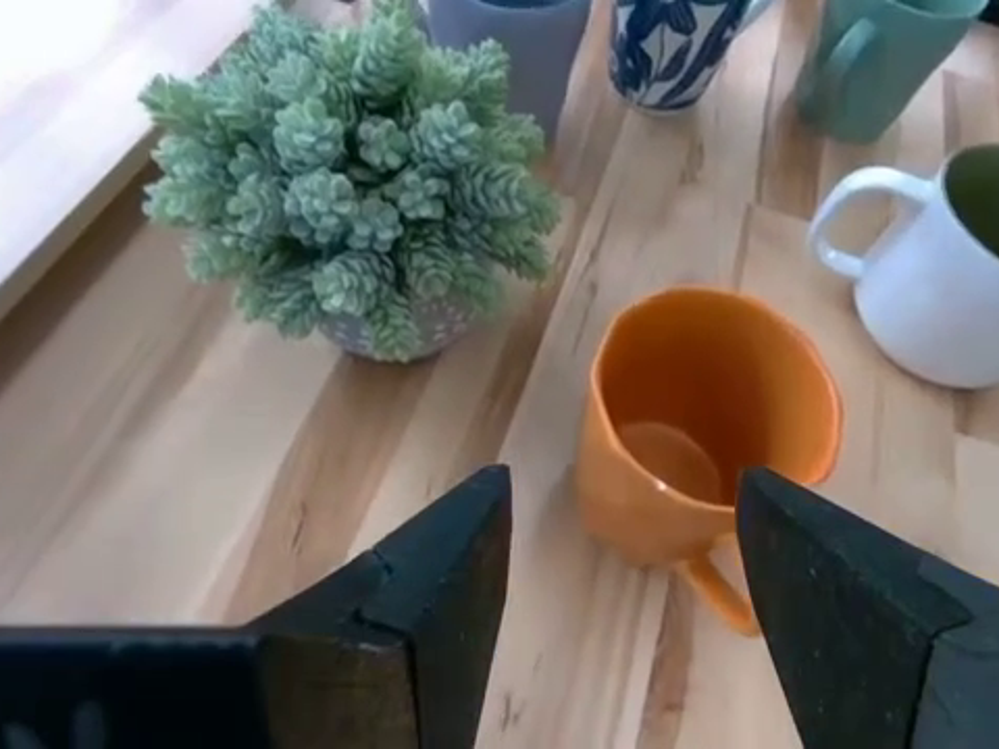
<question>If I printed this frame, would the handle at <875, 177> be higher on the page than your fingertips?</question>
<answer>yes</answer>
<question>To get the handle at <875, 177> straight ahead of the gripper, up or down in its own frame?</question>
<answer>up</answer>
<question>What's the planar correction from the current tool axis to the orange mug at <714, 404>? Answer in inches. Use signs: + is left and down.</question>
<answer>-2.0, 2.2</answer>
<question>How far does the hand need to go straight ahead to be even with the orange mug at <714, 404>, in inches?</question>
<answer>7.0</answer>
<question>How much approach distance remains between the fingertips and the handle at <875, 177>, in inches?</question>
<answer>9.6</answer>
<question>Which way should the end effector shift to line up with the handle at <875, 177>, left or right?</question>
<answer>right</answer>
